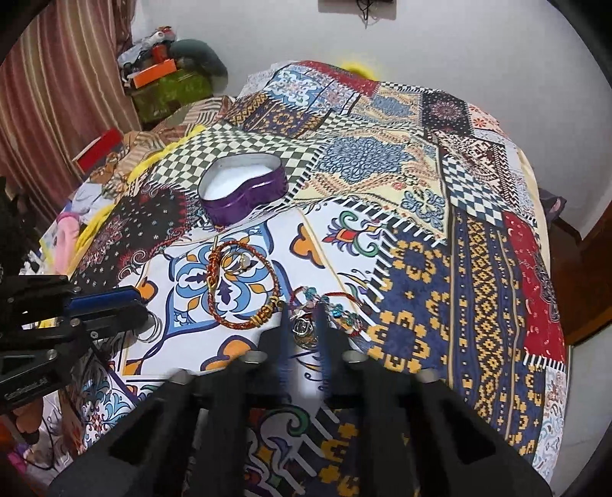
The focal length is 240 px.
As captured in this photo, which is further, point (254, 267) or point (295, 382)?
point (254, 267)

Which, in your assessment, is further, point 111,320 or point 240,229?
point 240,229

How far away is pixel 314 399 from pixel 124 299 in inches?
4.97

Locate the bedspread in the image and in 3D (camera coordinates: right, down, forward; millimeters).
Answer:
(420, 213), at (117, -37, 201)

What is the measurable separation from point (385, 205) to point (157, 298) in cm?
19.9

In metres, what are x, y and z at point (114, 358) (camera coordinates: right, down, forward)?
(-0.110, 0.064, 0.099)

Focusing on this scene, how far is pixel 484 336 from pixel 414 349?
2.70 inches

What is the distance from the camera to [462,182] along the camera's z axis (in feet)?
0.860

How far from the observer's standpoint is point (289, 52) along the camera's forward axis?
1025mm

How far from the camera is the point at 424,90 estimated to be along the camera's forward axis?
53.4cm

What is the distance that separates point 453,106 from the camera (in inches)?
18.30

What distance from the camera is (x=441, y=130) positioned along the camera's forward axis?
1.455 feet

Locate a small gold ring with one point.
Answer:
(244, 263)

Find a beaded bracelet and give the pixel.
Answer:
[337,310]

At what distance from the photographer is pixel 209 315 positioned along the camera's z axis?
0.445 ft

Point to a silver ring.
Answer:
(301, 329)

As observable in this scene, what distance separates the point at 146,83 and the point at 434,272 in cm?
165.7

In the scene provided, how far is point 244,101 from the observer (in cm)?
47.5

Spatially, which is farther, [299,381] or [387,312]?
[387,312]

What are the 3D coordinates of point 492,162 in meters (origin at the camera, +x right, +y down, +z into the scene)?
(0.432, -0.202, 0.365)

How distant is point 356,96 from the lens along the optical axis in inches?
20.19
